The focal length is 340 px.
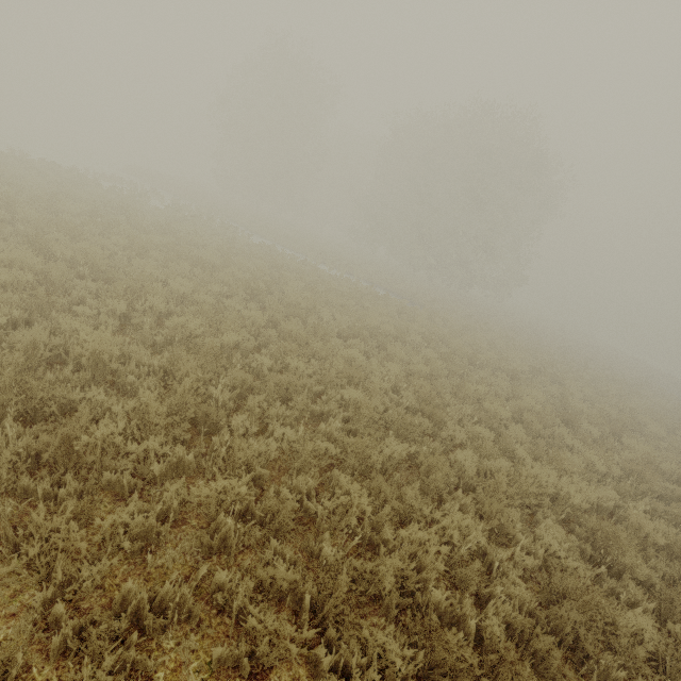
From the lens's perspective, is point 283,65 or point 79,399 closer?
point 79,399

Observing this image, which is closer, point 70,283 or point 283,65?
point 70,283

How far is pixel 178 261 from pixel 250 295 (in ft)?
8.59

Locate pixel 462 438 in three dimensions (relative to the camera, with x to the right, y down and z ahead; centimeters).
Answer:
(243, 196, 679)

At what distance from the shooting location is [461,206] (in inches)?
1177

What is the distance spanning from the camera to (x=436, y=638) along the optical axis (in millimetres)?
2936

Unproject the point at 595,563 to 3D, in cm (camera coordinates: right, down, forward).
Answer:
(406, 355, 542)

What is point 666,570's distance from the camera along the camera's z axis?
562 centimetres

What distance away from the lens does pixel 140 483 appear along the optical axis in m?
3.65

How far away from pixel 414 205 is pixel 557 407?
2899 cm

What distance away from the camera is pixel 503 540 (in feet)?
15.7

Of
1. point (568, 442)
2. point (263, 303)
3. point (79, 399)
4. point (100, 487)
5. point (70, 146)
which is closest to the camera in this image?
point (100, 487)

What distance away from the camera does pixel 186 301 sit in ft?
27.6

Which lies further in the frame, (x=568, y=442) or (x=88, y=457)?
(x=568, y=442)

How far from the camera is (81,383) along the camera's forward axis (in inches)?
181

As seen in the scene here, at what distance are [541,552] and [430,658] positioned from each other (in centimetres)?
265

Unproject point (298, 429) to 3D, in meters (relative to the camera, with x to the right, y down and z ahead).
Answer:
(-0.69, 1.46, 5.61)

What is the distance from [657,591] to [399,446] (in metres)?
3.90

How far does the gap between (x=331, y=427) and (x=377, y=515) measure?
1.56 metres

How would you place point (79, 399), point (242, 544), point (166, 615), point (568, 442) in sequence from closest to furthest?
point (166, 615) → point (242, 544) → point (79, 399) → point (568, 442)
